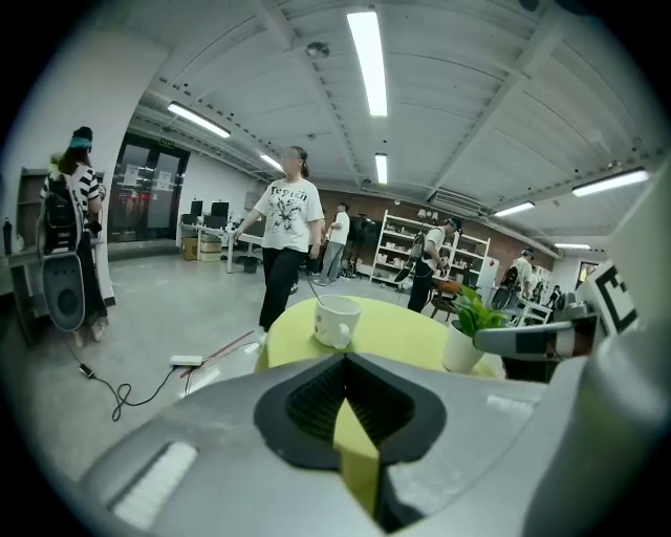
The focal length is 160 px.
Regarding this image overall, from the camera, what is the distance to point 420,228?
12.552ft

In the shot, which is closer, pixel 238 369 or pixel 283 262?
pixel 238 369

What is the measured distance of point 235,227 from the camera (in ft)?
8.473

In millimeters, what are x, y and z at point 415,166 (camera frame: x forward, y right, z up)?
(2813, 1645, 2231)

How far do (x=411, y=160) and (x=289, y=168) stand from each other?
2810 mm

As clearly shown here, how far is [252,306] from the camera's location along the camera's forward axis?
5.726 feet

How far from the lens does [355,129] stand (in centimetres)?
214.2

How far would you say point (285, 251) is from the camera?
1.280 meters

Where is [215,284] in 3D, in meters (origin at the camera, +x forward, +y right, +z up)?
(2.010, -1.830, -0.208)

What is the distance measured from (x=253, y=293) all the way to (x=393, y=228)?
3632 millimetres

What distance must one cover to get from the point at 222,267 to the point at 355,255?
336.4cm

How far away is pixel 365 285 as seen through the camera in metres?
3.755

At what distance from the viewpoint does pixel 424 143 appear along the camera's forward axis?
6.612ft

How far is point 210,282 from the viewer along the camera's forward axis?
2030mm

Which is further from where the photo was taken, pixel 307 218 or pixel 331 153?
pixel 331 153

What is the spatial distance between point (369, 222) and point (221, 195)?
442.6 cm

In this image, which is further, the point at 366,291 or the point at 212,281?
the point at 366,291

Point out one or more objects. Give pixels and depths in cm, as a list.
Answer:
- cup (336, 321): 30.7 cm
